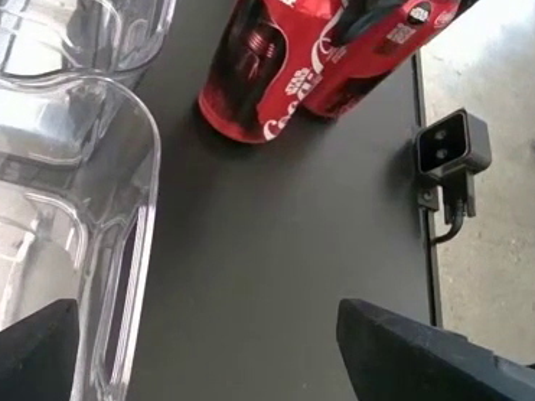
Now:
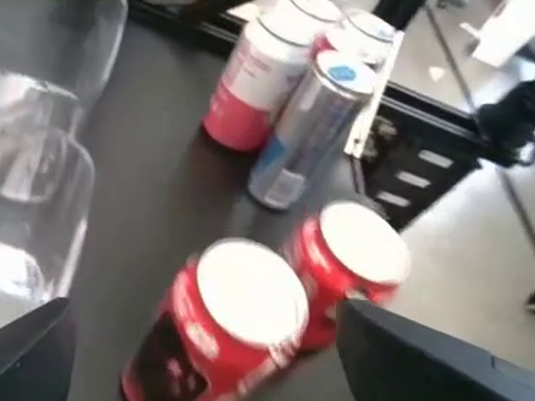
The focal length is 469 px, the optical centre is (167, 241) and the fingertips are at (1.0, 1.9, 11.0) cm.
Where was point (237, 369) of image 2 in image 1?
[314, 21]
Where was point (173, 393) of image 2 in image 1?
[252, 74]
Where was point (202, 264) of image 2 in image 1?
out of view
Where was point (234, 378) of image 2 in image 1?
[310, 39]
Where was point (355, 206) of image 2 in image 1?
out of view
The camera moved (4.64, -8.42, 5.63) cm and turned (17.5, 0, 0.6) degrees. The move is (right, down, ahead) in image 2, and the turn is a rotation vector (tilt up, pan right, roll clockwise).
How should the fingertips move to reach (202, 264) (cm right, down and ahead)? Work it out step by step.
In image 1: out of view, so can't triangulate
Estimated depth ≈ 21.0 cm
Right of the camera = (x - centre x) * depth / focal length = (202 - 167) * 21.0 / 469 = 1.6 cm
Down from the camera = (y - centre y) * depth / focal length = (264 - 241) * 21.0 / 469 = 1.0 cm
Offset = (right, down, depth) - fingertips = (1.6, 1.0, 21.0) - (1.0, 1.9, 11.0) = (0.6, -0.9, 10.0) cm
Between the fingers? no
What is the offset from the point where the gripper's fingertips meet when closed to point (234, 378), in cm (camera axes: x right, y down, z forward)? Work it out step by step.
In image 1: (310, 39)
Lens distortion: small
With the camera's turn undone = (310, 39) rotated by (-17.5, 0, -0.6) degrees = (298, 192)
Shift in y = 192 - 378 = -186 px
Pixels from centre = 192 - 241 = -49 px
Depth = (focal length * move down - pixels from centre * move ahead) / shift = (469 * (-8.42) - (-49) * 5.63) / (-186) = (-3948.98 - (-275.87)) / (-186) = -3673.11 / (-186) = 19.7 cm
Right of the camera = (x - centre x) * depth / focal length = (234 - 167) * 19.7 / 469 = 2.8 cm
Down from the camera = (y - centre y) * depth / focal length = (378 - 241) * 19.7 / 469 = 5.8 cm
Offset = (right, down, depth) - fingertips = (2.8, 5.8, 19.7) - (1.0, 1.9, 11.0) = (1.8, 3.9, 8.7) cm
Between the fingers? no
